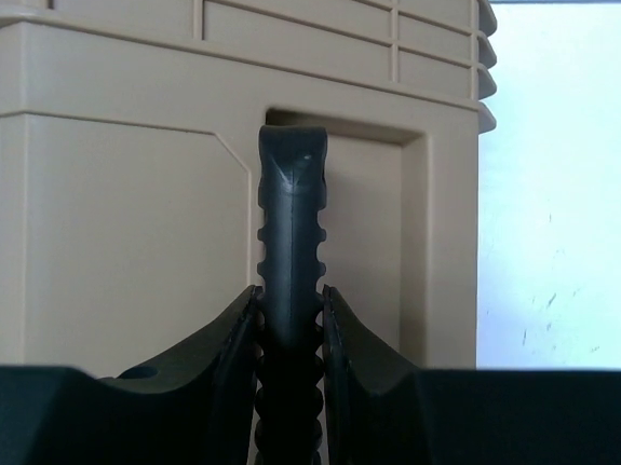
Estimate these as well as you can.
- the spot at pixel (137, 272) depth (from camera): 14.9 cm
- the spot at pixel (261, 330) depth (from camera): 11.9 cm
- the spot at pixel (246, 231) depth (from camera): 16.8 cm
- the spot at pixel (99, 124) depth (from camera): 14.8 cm
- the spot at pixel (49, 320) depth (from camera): 13.9 cm
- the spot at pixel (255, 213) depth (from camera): 16.9 cm
